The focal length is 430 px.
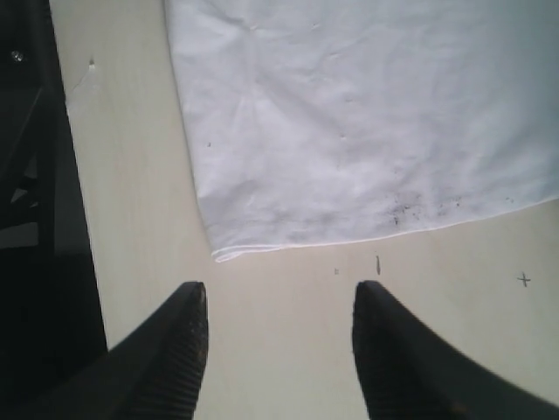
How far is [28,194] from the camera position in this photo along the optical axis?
0.430 m

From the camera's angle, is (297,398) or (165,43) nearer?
(297,398)

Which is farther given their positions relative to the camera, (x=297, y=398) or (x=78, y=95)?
(x=78, y=95)

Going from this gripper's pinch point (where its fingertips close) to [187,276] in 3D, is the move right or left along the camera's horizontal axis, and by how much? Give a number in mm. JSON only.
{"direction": "left", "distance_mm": 70}

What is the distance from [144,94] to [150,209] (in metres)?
0.099

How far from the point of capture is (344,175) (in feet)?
1.094

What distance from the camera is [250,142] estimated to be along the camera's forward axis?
347 millimetres

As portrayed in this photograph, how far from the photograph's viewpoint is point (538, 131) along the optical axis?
330 millimetres

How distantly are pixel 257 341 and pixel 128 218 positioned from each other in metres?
0.139

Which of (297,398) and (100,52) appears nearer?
(297,398)

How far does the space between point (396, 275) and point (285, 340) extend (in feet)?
0.308

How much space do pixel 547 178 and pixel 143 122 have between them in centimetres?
31.8

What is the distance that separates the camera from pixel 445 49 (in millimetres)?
349

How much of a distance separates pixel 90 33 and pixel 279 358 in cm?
31.6

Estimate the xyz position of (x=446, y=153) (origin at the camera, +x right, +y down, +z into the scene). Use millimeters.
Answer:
(130, -30, 331)

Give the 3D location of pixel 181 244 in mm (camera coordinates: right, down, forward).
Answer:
(-75, 40, 336)

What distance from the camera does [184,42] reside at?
37.2 centimetres

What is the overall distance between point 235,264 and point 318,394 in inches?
4.25

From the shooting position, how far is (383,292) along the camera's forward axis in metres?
0.108

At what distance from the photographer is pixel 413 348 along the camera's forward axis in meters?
0.082

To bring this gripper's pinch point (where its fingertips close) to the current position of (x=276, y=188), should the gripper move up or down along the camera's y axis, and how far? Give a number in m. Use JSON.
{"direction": "up", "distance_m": 0.037}

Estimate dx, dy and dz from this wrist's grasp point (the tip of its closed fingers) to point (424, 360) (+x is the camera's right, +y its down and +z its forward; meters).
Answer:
(0.025, -0.004, -0.042)

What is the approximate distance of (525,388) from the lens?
294 mm

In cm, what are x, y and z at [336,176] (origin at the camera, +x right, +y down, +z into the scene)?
(4.6, -1.3, 33.4)

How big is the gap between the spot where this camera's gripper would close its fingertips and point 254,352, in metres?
0.210
